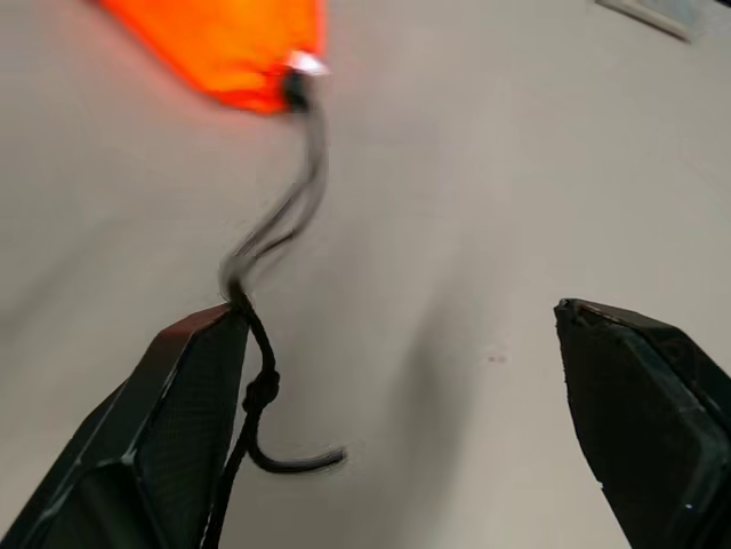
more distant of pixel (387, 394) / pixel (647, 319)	Pixel (387, 394).
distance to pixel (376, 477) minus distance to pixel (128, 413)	7 centimeters.
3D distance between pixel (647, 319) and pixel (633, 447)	2 centimeters.
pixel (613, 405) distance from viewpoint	8 centimeters.
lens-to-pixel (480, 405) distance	16 centimeters.
